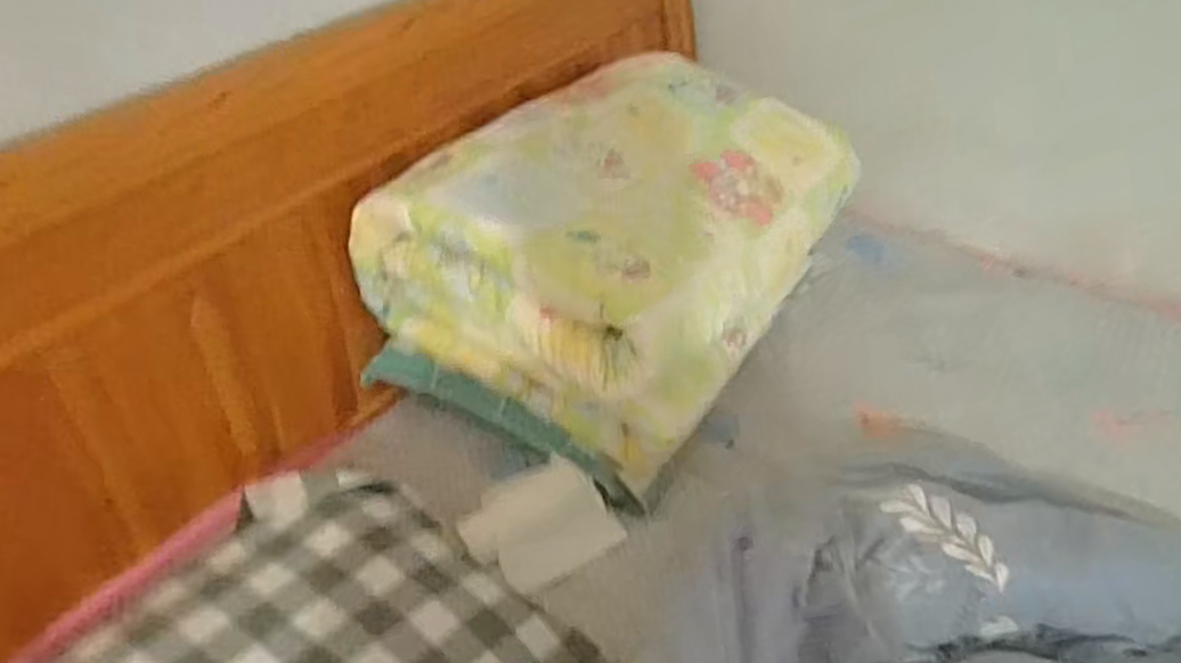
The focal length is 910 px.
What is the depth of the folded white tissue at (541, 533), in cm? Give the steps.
Edges: (472, 555), (591, 480)
True span ~ 17.1 cm
Apparent span = sqrt((591 - 472)**2 + (555 - 480)**2) = 141 px
Depth = focal length * true span / apparent span = 910 * 17.1 / 141 = 110.4 cm
